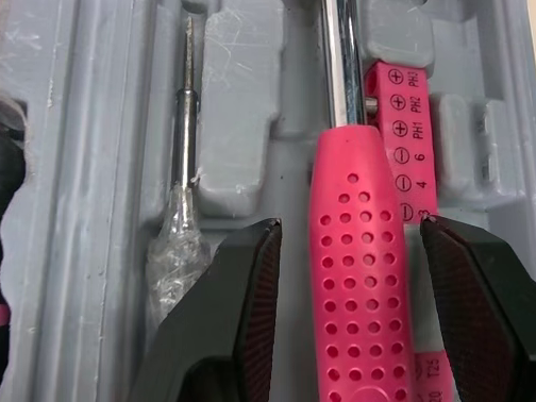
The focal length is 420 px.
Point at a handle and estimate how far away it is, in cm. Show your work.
Position in the image: (361, 302)
Edge pixels: (313, 292), (406, 285)
Span in pixels = sqrt((406 - 313)**2 + (292 - 285)**2) = 93 px
Real span ~ 2.0 cm
Depth = focal length * real span / span in pixels = 420 * 2.0 / 93 = 9.0 cm
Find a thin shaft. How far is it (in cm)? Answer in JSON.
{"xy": [339, 9], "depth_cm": 10.8}
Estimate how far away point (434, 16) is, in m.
0.14
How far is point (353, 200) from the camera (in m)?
0.10
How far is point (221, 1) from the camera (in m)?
0.10
